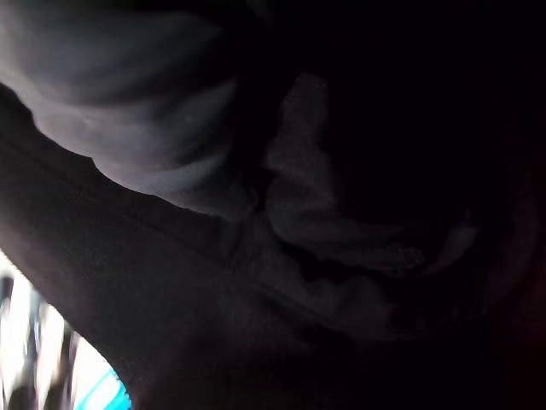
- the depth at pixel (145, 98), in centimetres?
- approx. 5.5 centimetres
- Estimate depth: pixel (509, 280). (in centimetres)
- approx. 10.5 centimetres
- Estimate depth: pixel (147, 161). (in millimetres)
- approx. 70 millimetres
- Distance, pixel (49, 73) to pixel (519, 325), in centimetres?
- approx. 17.4 centimetres
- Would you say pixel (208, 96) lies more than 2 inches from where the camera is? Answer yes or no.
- yes
